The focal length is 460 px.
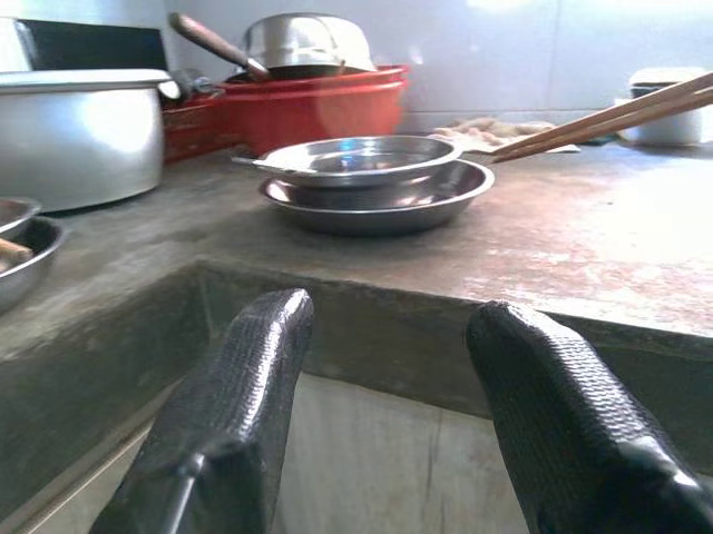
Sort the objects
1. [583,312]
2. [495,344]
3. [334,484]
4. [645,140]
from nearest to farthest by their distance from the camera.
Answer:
[495,344]
[583,312]
[334,484]
[645,140]

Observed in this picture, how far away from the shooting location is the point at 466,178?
0.373m

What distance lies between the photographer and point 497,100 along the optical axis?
722mm

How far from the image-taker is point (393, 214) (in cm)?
29.2

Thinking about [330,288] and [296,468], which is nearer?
[330,288]

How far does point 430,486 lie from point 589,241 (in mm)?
210

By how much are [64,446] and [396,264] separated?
20.9 cm

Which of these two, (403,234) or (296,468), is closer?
(403,234)

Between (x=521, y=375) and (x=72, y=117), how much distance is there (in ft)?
1.468

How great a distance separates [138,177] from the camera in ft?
1.544

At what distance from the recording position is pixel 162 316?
288mm

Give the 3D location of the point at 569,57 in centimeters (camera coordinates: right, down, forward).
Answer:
(31.1, -30.5, 65.9)

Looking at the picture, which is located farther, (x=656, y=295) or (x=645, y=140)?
(x=645, y=140)

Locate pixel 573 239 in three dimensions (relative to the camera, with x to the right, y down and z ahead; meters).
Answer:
(0.142, -0.017, 0.296)

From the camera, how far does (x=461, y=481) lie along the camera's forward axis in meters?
0.320

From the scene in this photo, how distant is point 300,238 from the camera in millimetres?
332

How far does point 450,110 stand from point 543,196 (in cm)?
41.5

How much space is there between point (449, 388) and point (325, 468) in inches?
7.05

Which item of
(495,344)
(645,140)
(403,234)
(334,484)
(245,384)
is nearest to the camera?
(245,384)

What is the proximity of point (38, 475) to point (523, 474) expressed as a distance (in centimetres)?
25.8

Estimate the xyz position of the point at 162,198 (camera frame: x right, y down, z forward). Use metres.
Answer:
(-0.205, -0.070, 0.473)

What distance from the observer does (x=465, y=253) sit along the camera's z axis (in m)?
0.287

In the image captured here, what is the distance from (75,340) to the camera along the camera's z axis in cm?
23.8
